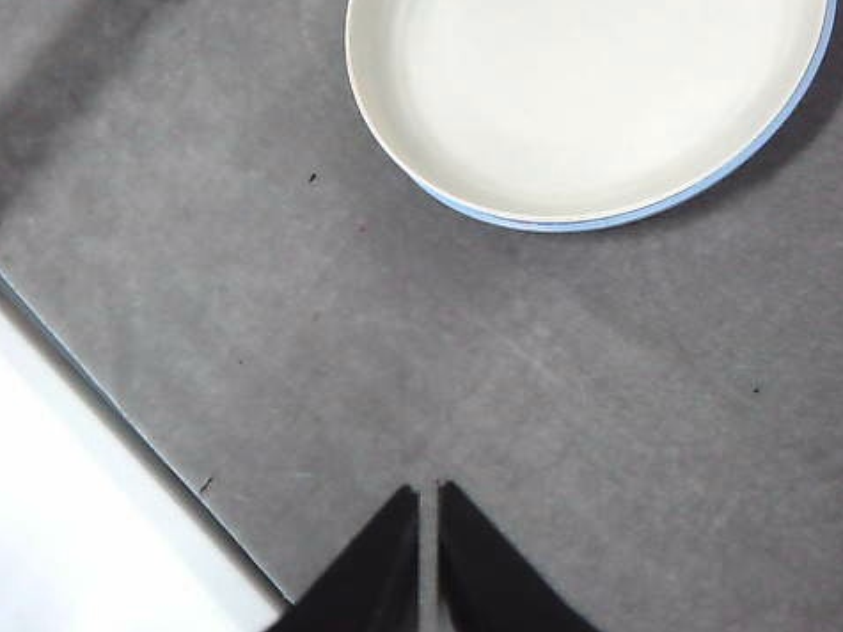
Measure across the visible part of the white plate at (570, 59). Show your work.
Real size ≈ 19.7 cm
Edge pixels: (348, 63), (819, 63)
Apparent size = 819 − 348 = 471 px
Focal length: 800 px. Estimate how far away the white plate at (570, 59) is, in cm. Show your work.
Distance from the camera = focal length × real size ÷ apparent size = 800 × 19.7 ÷ 471 = 33.5 cm
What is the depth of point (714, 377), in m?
0.307
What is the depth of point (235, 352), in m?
0.389
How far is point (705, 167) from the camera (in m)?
0.314
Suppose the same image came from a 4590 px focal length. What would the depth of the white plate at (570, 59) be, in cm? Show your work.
Distance from the camera = focal length × real size ÷ apparent size = 4590 × 19.7 ÷ 471 = 192.0 cm
